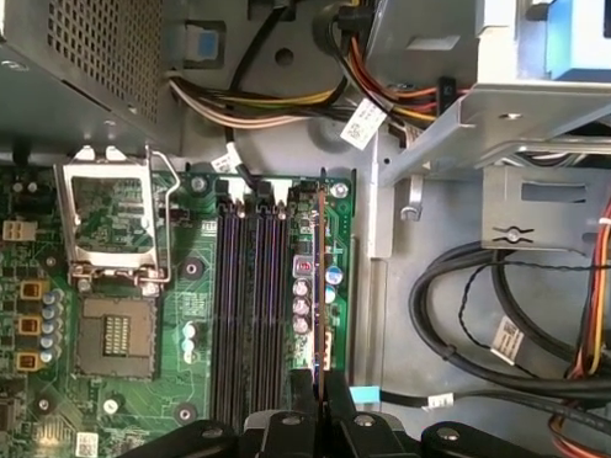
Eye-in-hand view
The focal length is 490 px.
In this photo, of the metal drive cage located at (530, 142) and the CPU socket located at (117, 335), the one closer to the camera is the metal drive cage.
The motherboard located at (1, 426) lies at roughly 244 mm from the camera.
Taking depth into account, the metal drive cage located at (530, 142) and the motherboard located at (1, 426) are 278 mm apart.
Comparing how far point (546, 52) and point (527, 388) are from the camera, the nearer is point (546, 52).
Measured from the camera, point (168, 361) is 246 mm away.
